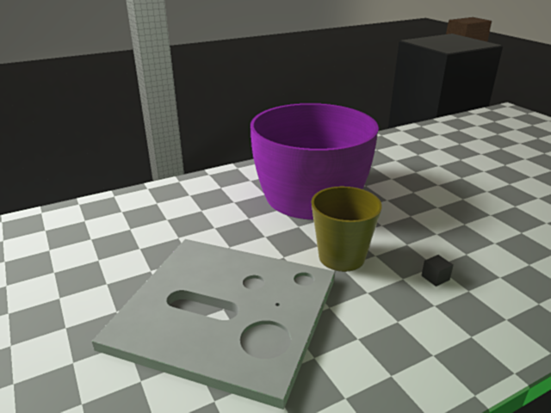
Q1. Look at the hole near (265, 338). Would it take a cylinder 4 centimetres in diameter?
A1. Yes

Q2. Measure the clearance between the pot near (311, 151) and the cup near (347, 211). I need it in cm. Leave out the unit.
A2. 3

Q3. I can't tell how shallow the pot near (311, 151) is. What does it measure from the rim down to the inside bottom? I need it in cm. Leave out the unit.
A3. 12

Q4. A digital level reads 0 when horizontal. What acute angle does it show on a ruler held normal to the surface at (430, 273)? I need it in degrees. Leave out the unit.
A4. 0

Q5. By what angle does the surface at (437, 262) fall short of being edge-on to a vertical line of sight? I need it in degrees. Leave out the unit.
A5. 89

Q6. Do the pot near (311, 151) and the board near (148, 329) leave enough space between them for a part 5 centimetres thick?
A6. Yes

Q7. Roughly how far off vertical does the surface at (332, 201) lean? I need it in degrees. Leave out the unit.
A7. 9

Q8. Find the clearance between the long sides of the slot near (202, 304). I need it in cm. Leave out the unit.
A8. 3

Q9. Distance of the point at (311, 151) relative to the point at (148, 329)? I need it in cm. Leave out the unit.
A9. 29

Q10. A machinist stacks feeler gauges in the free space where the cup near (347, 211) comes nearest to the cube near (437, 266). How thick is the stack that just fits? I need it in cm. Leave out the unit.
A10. 7

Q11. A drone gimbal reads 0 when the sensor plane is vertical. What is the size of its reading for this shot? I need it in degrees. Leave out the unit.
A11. 31

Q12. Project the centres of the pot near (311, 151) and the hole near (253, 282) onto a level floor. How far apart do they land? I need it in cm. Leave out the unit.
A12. 24

